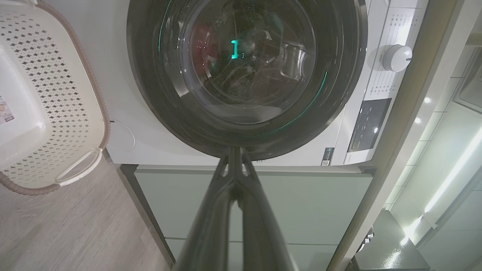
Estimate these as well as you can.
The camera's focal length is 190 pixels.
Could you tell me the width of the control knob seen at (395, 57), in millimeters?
56mm.

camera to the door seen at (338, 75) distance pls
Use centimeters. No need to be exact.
39cm.

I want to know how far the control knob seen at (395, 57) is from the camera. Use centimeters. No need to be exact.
38cm.

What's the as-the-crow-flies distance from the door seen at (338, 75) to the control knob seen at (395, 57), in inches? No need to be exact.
5in.

